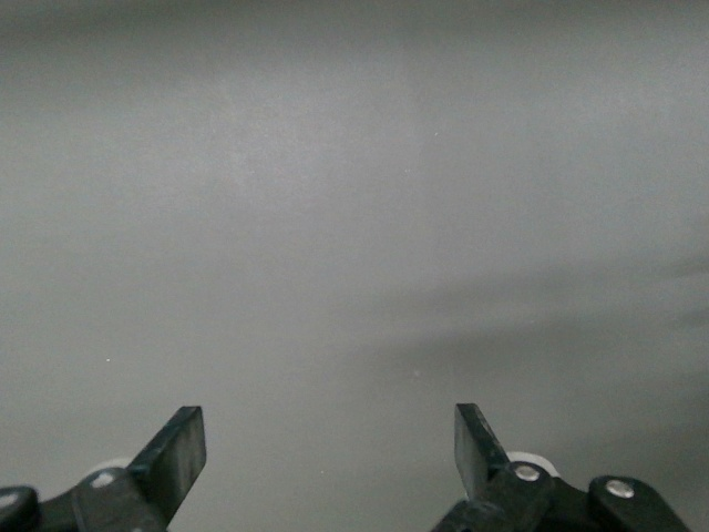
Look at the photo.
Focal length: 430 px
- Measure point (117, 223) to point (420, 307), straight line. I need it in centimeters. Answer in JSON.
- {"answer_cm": 38.3}
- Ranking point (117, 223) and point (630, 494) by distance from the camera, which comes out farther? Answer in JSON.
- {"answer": "point (117, 223)"}
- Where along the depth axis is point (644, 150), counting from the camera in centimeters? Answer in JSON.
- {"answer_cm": 50.1}
